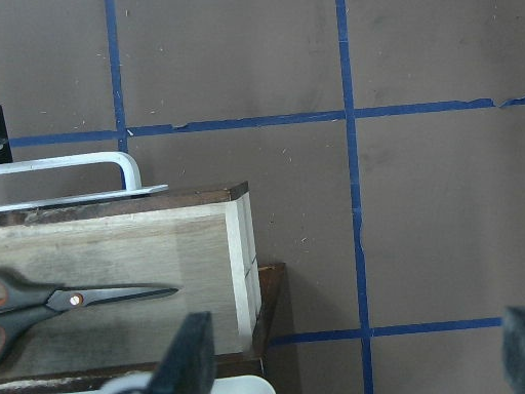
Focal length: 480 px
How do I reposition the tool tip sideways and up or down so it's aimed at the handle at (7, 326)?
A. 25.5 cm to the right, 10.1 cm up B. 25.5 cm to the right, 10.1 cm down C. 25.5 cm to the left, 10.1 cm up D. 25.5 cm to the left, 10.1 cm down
D
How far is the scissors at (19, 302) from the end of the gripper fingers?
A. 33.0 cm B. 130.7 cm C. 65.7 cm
A
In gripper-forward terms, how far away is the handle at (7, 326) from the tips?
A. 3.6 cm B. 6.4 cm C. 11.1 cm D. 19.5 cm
D
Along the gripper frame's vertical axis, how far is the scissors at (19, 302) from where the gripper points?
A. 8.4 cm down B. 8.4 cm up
A
